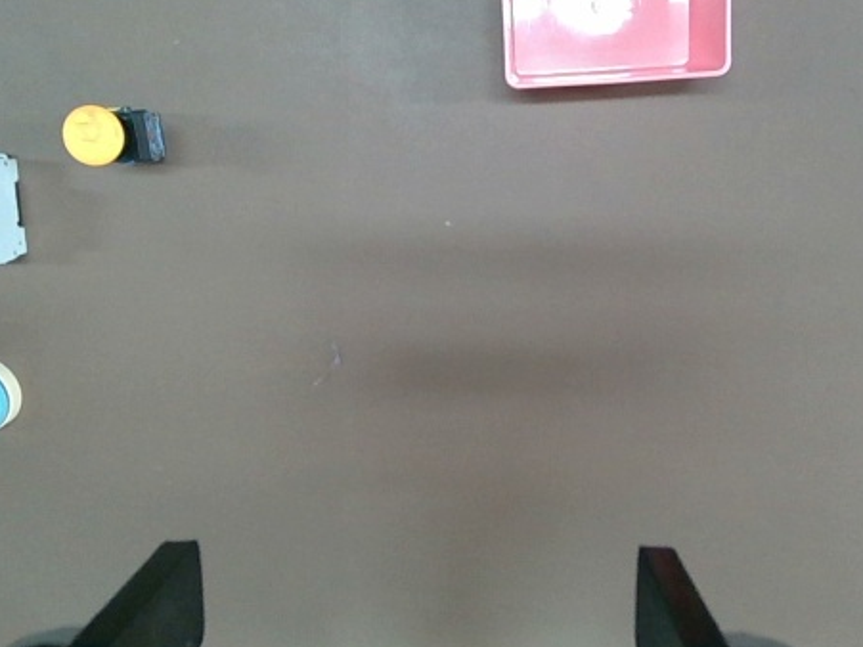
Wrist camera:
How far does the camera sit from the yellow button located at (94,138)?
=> 0.479 m.
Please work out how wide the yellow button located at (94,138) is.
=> 0.039 m.
